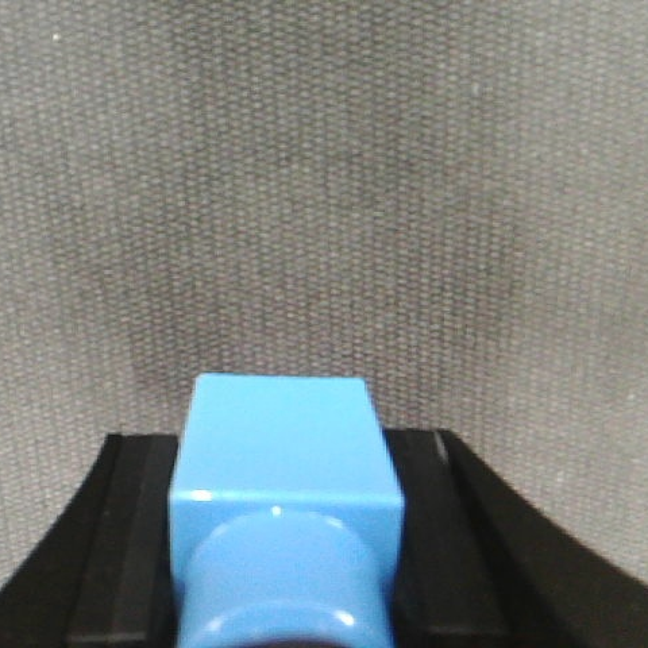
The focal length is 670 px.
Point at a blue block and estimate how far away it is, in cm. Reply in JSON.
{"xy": [285, 515], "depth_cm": 8.0}
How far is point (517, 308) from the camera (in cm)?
14.9
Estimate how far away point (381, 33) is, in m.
0.14
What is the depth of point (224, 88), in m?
0.14
